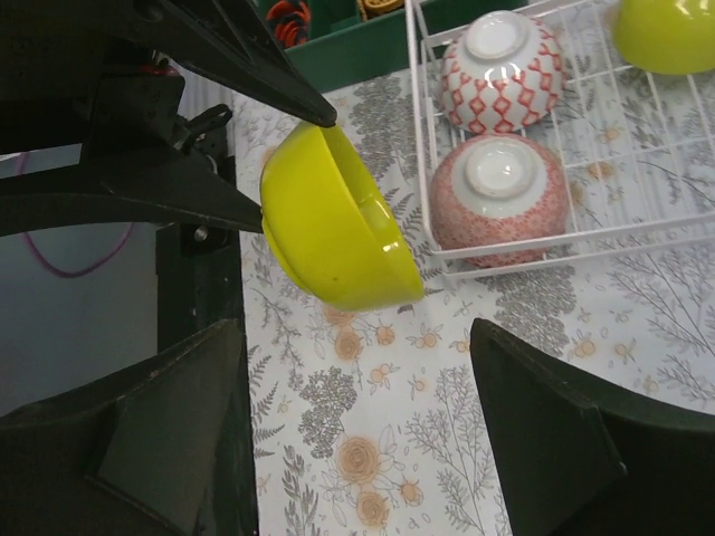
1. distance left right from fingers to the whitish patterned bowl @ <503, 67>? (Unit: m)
right by 0.120 metres
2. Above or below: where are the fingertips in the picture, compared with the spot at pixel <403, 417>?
above
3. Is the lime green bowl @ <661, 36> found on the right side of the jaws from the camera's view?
yes
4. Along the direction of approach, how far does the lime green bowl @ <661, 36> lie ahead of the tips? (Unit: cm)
27.2 centimetres
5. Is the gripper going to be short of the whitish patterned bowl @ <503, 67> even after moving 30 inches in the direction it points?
no
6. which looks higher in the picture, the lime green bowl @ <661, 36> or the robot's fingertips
the lime green bowl @ <661, 36>
